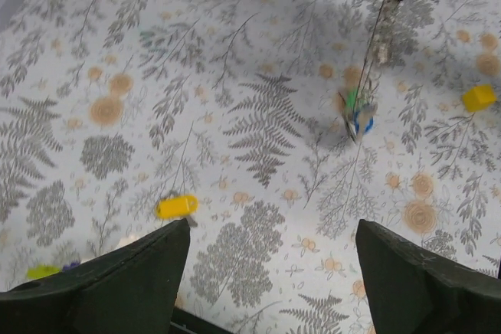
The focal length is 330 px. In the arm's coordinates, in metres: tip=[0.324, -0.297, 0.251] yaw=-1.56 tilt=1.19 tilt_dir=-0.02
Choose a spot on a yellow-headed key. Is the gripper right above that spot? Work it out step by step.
Yellow-headed key: pixel (177, 207)
Going straight down, the gripper lands at: (259, 268)
Error right in the picture ≈ -0.095 m
Error up in the picture ≈ 0.068 m
Picture right, in the arm's axes = (cos(yaw), sin(yaw)) = (cos(-1.56), sin(-1.56)) = (0.011, -1.000)
Picture up, in the arm's axes = (-sin(yaw), cos(yaw)) = (1.000, 0.011)
Move = error right × picture right + error up × picture up = -0.095 × (0.011, -1.000) + 0.068 × (1.000, 0.011) = (0.067, 0.096) m
New position = tip + move = (0.324, -0.297) + (0.067, 0.096) = (0.391, -0.201) m
Distance to move = √(0.067² + 0.096²) = 0.117 m
Lined up (within 0.02 m)? 0.117 ≥ 0.02, so no
